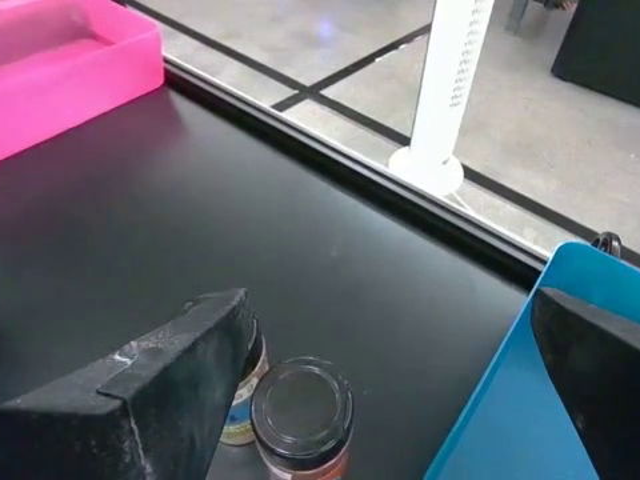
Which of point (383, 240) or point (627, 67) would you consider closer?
point (383, 240)

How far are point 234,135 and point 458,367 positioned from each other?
0.330 metres

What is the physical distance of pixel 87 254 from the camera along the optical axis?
0.373 meters

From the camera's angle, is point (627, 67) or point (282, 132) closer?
point (282, 132)

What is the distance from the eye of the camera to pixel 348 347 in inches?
12.38

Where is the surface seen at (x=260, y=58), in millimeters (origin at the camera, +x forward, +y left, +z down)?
(2312, 307, -956)

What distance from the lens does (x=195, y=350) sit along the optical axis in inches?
3.15

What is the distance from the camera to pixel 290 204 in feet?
1.343

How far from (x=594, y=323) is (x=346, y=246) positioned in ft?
0.983

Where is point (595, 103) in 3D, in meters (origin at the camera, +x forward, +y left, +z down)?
(2.091, -1.410, -0.702)

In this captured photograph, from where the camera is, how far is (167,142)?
471 mm

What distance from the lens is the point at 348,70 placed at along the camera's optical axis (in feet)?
7.338

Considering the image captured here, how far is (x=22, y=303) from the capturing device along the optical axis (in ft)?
1.124

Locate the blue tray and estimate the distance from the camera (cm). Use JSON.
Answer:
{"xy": [523, 403], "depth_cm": 28.2}

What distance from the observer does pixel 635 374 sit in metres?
0.069

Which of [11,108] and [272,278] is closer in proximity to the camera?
[272,278]

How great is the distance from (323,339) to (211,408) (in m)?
0.236

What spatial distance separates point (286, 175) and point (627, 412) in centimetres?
38.7
